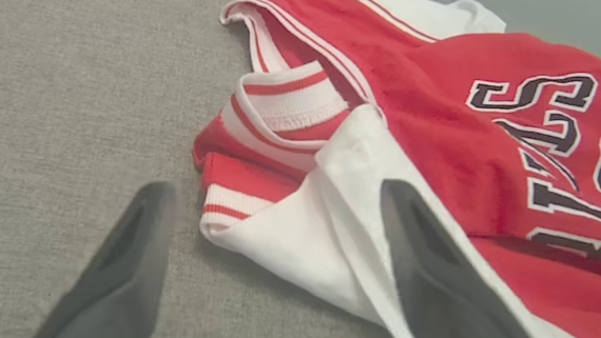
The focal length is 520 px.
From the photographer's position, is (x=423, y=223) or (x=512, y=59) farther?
(x=512, y=59)

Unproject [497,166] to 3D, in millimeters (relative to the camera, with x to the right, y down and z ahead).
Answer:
(80, -1, 211)

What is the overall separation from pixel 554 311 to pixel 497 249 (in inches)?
1.21

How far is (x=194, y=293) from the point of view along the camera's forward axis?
0.168 metres

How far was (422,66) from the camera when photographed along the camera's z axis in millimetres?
283

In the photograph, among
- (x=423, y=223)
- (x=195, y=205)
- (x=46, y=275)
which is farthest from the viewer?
(x=195, y=205)

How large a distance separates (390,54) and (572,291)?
132 mm

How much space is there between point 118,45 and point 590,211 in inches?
8.55

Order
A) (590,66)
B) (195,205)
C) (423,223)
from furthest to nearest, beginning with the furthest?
1. (590,66)
2. (195,205)
3. (423,223)

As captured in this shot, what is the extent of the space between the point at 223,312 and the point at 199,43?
143mm

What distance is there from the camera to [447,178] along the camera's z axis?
0.712 feet

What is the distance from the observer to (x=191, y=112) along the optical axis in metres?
0.221

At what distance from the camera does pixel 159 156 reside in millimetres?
200

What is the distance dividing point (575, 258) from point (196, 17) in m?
0.213

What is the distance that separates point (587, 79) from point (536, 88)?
0.027m

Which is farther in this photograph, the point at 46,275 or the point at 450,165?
the point at 450,165

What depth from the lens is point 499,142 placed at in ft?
0.708

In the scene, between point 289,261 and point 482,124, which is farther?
point 482,124

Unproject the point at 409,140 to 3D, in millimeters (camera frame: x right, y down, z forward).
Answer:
(48, -13, 229)

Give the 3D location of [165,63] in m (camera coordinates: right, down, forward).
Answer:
(-0.062, -0.049, 0.238)

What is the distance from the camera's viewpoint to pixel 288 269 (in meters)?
0.169

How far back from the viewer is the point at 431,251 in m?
0.086

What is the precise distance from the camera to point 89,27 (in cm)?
24.0
